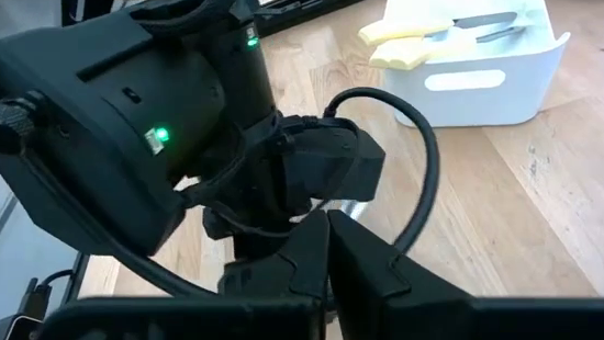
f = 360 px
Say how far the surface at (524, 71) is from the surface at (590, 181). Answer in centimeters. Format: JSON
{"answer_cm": 9.7}

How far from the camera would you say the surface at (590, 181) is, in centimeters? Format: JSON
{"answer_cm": 27.3}

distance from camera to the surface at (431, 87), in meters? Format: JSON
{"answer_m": 0.295}

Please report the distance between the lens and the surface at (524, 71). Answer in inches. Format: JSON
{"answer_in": 10.5}

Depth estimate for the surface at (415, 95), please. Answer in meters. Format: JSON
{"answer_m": 0.306}

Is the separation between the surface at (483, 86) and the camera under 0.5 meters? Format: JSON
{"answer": true}

